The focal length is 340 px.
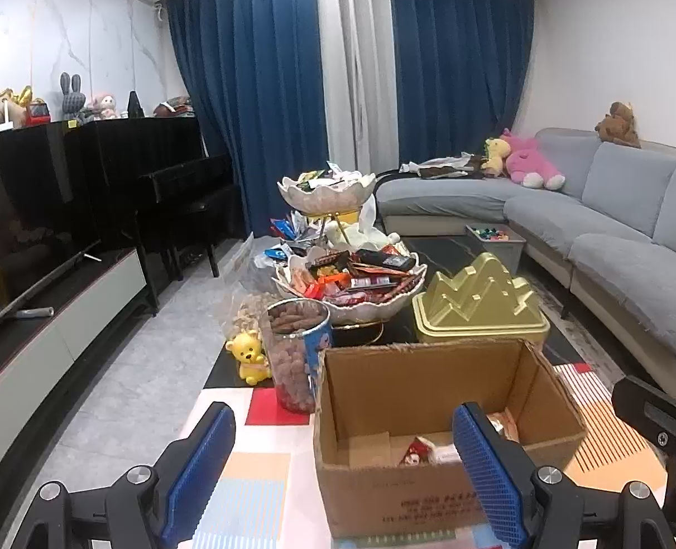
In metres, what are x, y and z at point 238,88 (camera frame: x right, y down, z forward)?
(-0.775, -1.480, 2.336)

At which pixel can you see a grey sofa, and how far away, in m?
[627, 249], 0.934 m

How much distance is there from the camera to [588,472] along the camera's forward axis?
0.296 metres

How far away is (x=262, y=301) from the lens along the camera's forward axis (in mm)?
613

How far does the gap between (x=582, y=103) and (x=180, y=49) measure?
10.476ft

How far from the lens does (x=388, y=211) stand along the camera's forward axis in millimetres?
1974

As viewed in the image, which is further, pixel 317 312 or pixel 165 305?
pixel 165 305

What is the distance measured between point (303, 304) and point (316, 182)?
0.889 ft

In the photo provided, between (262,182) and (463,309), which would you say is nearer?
(463,309)

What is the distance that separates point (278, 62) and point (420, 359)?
265.0 centimetres

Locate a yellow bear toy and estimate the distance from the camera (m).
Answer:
(250, 362), 0.525 m

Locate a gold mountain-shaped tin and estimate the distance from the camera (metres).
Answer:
(482, 298), 0.448 metres

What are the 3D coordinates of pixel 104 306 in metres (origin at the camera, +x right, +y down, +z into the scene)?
(-1.017, 0.106, 1.239)

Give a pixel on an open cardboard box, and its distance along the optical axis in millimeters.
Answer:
[404, 495], 232 millimeters

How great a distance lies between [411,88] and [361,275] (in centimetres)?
238.7

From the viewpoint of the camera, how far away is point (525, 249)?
5.467 ft

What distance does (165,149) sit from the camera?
207.3cm

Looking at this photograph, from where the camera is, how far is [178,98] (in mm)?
2290

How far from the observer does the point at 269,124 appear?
245.5 cm

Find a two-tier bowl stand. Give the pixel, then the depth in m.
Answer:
(352, 282), 0.583 m

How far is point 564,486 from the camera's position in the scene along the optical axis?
6.1 cm

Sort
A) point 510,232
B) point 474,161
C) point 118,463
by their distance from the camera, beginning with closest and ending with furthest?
point 118,463 → point 510,232 → point 474,161

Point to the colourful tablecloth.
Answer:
[257,523]
